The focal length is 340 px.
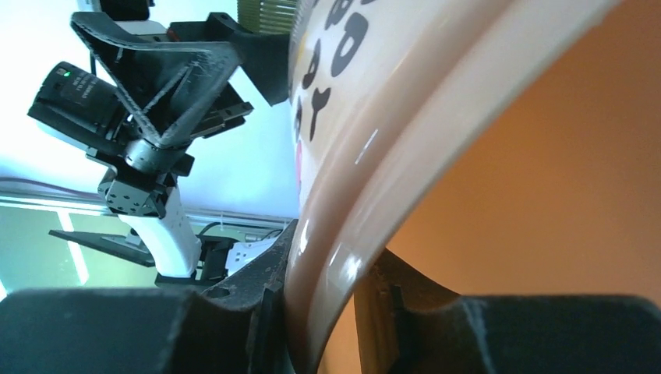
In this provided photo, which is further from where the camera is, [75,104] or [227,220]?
[227,220]

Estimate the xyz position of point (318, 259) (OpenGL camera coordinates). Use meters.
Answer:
(-0.003, -0.016, -0.077)

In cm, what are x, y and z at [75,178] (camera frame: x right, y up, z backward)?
(-61.9, 2.0, -79.7)

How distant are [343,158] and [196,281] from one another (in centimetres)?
53.9

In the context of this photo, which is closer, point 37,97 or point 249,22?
point 37,97

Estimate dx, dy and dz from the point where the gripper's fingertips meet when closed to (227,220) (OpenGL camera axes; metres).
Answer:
(-0.262, -0.067, -0.691)

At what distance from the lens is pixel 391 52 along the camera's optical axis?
0.066m

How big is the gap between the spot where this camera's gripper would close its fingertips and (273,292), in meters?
0.078

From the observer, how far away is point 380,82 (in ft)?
0.218

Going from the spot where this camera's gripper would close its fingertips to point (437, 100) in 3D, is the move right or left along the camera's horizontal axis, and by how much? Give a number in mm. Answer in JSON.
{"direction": "right", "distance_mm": 20}

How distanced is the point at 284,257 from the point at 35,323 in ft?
0.221

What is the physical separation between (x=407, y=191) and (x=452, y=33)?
0.028m

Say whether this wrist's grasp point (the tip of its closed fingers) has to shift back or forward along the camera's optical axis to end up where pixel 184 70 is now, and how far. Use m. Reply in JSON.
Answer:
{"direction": "forward", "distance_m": 0.060}

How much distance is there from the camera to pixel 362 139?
0.069m

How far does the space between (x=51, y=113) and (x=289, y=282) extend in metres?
0.312

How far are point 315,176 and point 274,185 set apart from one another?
749 mm

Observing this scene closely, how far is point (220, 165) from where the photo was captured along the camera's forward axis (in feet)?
2.532

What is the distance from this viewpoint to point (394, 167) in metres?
0.065

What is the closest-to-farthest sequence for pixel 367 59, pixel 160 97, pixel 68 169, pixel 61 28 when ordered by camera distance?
pixel 367 59, pixel 160 97, pixel 61 28, pixel 68 169

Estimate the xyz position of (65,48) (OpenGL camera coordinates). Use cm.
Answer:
(-50.4, 26.1, -62.5)

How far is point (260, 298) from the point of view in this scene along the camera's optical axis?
0.067m

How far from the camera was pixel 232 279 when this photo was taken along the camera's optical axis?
0.274ft

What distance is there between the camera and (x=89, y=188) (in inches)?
32.22

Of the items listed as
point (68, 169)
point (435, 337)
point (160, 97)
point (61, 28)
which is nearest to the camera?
point (435, 337)

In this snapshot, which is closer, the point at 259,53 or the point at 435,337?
the point at 435,337

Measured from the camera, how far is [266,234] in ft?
2.813

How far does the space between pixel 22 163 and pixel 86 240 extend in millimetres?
260
